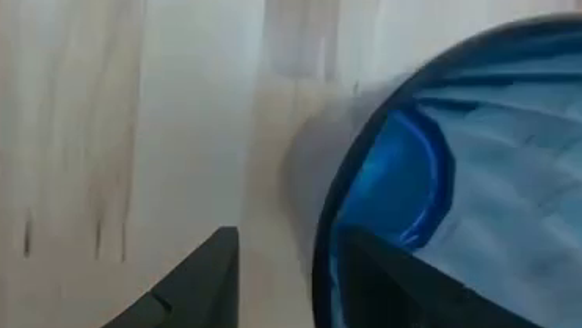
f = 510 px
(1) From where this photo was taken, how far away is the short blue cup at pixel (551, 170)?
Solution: 21.2 cm.
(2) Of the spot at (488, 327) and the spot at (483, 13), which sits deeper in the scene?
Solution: The spot at (483, 13).
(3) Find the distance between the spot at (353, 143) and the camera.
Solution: 20.5 cm.
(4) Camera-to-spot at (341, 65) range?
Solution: 20.0 cm.
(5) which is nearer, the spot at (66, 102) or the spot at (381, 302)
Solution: The spot at (381, 302).
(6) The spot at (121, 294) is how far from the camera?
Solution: 19.6 cm.
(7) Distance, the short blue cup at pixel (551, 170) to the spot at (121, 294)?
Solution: 17.7 cm.
